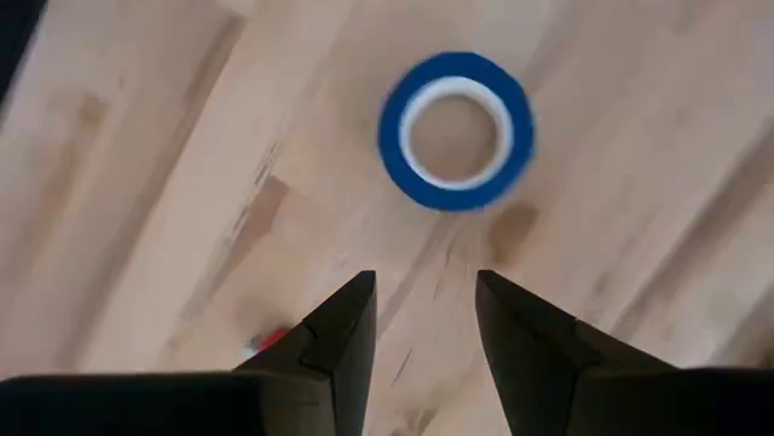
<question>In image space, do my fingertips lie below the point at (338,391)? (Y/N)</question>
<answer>N</answer>
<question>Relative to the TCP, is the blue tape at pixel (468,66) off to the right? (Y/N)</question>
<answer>Y</answer>
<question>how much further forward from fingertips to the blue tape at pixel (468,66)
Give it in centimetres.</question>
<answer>7.9 cm</answer>
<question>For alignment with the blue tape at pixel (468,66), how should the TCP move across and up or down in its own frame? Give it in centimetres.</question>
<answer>right: 2.0 cm / up: 5.8 cm</answer>
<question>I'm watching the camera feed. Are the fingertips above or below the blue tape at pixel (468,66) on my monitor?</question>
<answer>below</answer>
